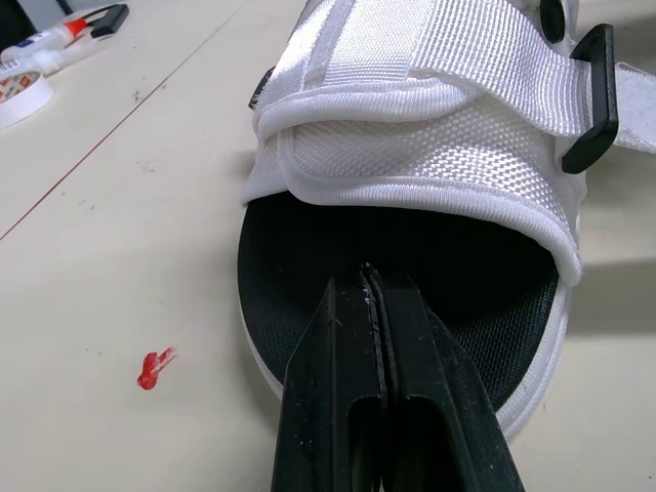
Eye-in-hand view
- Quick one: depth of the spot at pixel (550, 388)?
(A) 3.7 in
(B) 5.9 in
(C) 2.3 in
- (A)
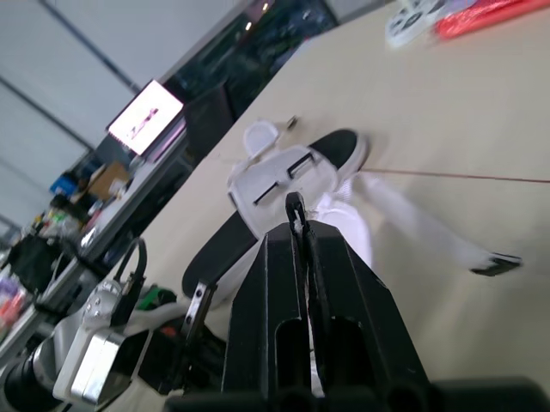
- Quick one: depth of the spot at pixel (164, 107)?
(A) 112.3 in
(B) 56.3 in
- (B)
